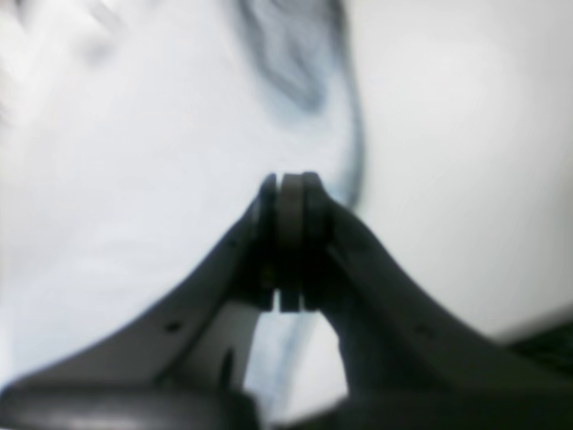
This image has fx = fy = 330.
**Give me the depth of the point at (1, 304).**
Roughly 53.5 centimeters.

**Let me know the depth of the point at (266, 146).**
26.6 centimeters.

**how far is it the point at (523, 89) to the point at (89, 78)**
Estimated: 54.1 centimeters.

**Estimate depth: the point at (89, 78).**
Maybe 48.8 centimeters.

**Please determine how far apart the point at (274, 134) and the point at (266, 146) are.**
The distance is about 1.1 centimeters.

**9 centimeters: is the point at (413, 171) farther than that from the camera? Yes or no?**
Yes.

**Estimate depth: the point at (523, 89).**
Estimated at 17.0 centimeters.

